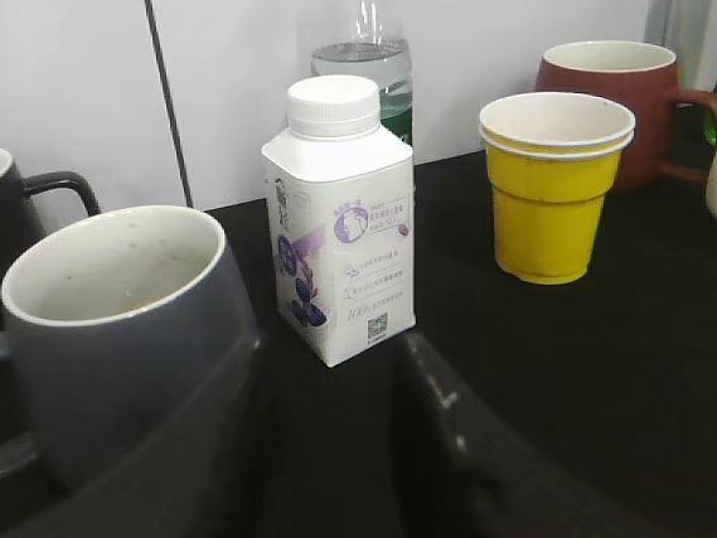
(1) A graduated filter darkens the photo progressively toward its bottom edge. Which of the bottle @ [340, 182] or the gray cup @ [116, 377] gets darkened more? Return JSON.
Solution: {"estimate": "the gray cup"}
(2) If I push the red-brown mug from its left side, will it move toward the centre or away from the centre of the photo? Return JSON.
Solution: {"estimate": "away from the centre"}
(3) If this photo were rotated 90 degrees clockwise, would the red-brown mug end up below or above the gray cup @ [116, 377]? Return JSON.
Solution: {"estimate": "below"}
(4) With x increasing toward the image's left edge, which of the gray cup @ [116, 377] or the bottle @ [340, 182] has the smaller x? Return JSON.
Solution: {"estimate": "the bottle"}
(5) To drag a cursor across this photo from the yellow paper cup @ [547, 192] to the bottle @ [340, 182], which way would you move the mouse, left or right? Return JSON.
Solution: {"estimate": "left"}
